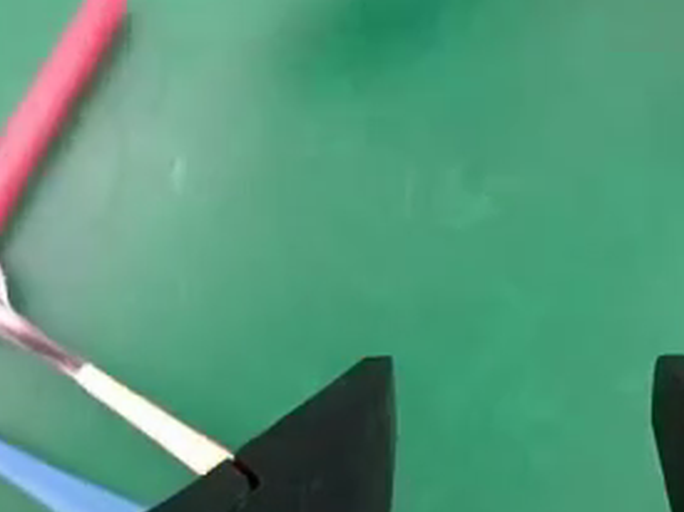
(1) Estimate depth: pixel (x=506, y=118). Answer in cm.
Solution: Depth: 27.6 centimeters.
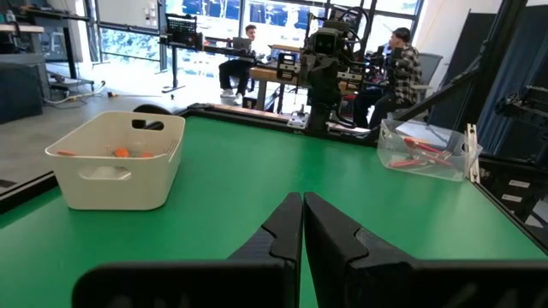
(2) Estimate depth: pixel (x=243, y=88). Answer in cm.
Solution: Depth: 354.3 centimeters.
